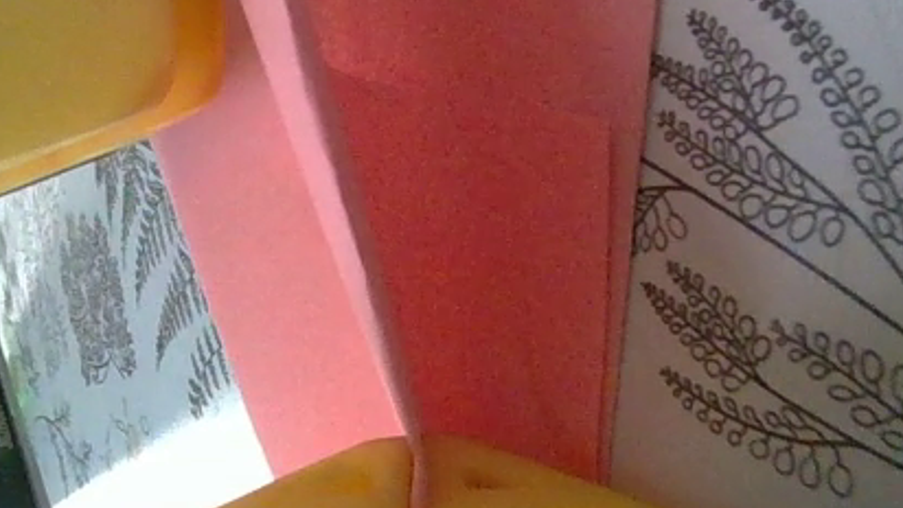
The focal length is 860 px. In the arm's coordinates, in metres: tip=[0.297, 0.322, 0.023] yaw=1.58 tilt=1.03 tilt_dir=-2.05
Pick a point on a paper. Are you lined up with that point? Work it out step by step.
Paper: at (467, 64)
Where the gripper would land if lowered vertically: (494, 454)
Offset right in the picture: about 0.005 m, after correcting for the viewing angle (in raw pixels, the point is left of the landing spot)
Offset up in the picture: about 0.045 m
Picture right, in the arm's axes = (cos(yaw), sin(yaw)) = (cos(1.58), sin(1.58)) = (-0.009, 1.000)
Picture up, in the arm's axes = (-sin(yaw), cos(yaw)) = (-1.000, -0.009)
Move = offset right * picture right + offset up * picture up = 0.005 * (-0.009, 1.000) + 0.045 * (-1.000, -0.009) = (-0.045, 0.005) m
New position = tip + move = (0.297, 0.322) + (-0.045, 0.005) = (0.252, 0.327) m
Distance to move = sqrt((-0.045)^2 + 0.005^2) = 0.045 m
Lined up (within 0.02 m)? 0.045 >= 0.02, so no
